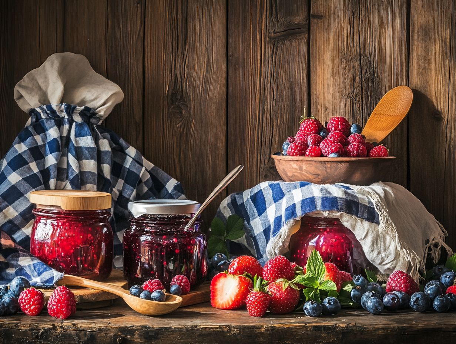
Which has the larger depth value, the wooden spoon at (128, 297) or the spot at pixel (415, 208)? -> spot at pixel (415, 208)
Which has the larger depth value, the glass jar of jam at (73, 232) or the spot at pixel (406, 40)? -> spot at pixel (406, 40)
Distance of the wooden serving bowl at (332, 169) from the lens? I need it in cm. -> 81.2
